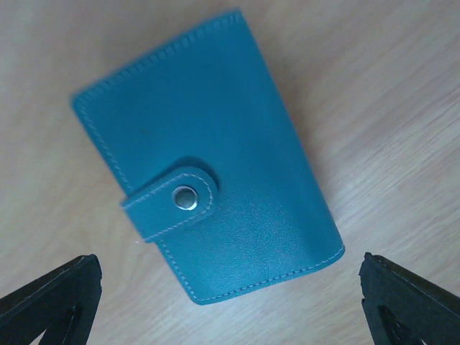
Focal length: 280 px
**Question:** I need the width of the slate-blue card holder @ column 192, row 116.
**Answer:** approximately 7.3 centimetres

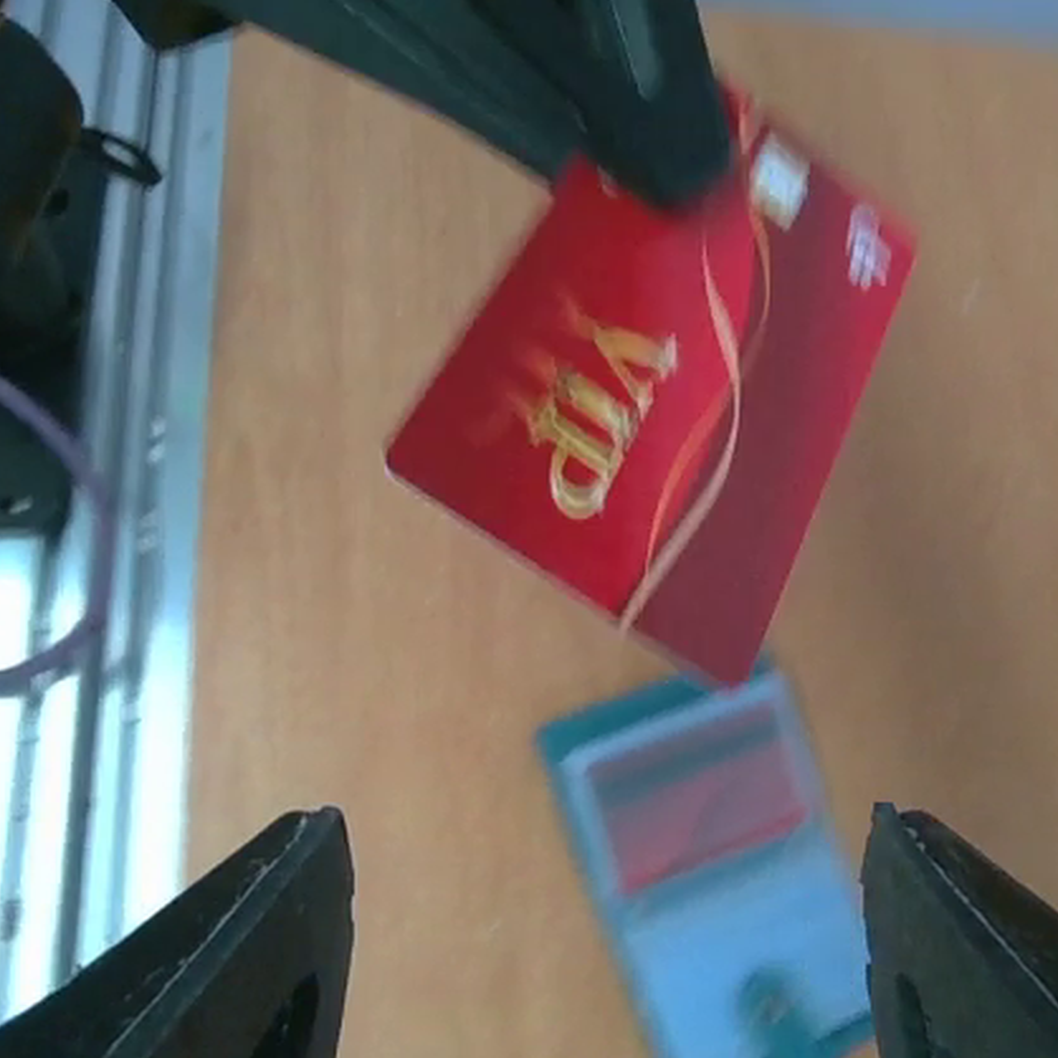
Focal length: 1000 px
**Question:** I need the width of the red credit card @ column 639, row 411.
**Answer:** approximately 5.4 centimetres

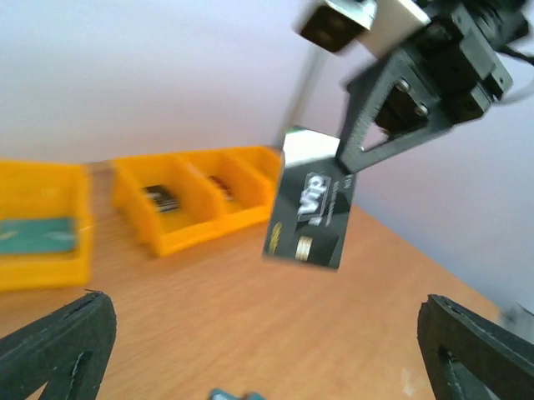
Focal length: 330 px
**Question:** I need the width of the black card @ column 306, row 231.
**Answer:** approximately 4.9 centimetres

